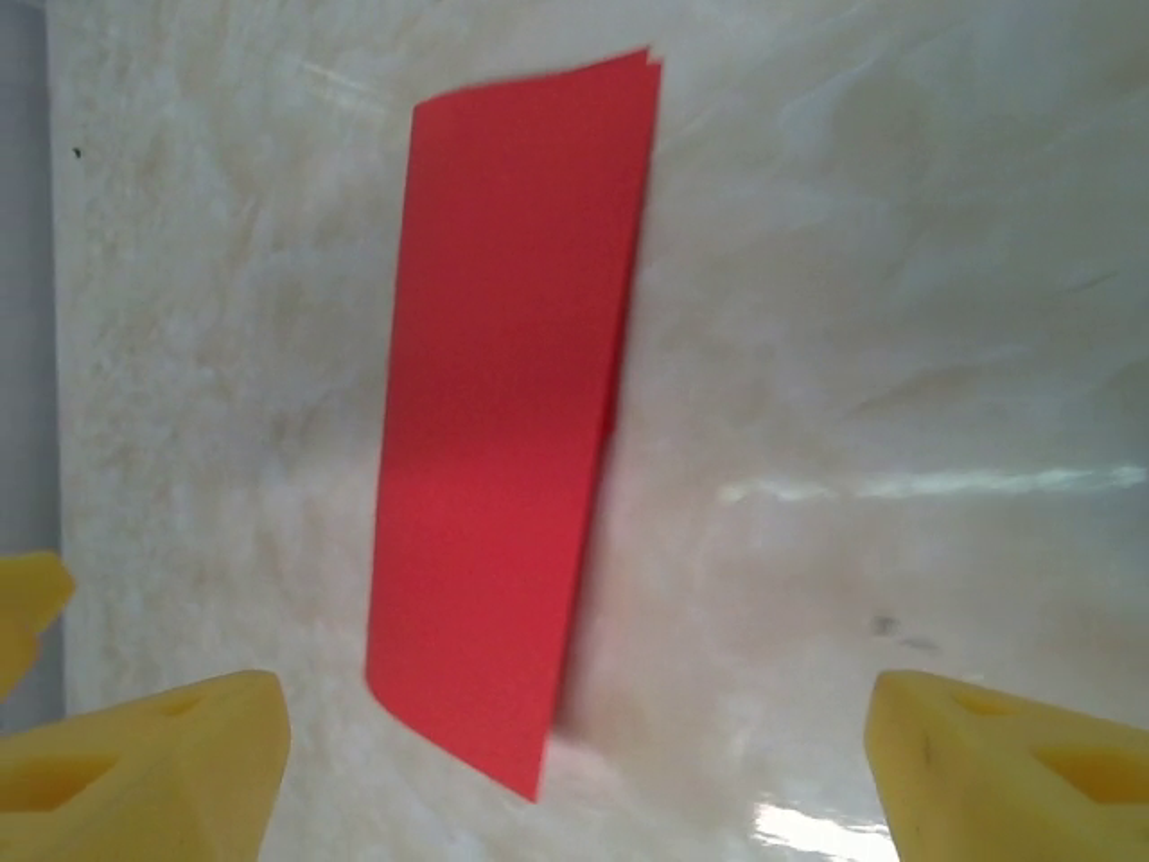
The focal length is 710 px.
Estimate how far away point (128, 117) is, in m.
0.423
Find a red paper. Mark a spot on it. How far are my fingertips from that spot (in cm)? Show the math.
Where the fingertips would meet: pixel (579, 705), depth ≈ 9.3 cm
Red paper: pixel (528, 169), depth ≈ 20.0 cm
Forward = object depth - fingertip depth = 20.0 - 9.3 = 10.7 cm
Right of the fingertips ≈ -1.4 cm
Down from the fingertips ≈ -11.2 cm
Total distance = √(forward² + right² + down²) = √(10.7² + (-1.4)² + (-11.2)²) = 15.6 cm
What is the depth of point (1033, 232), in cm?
12.0
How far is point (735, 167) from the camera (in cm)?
15.8
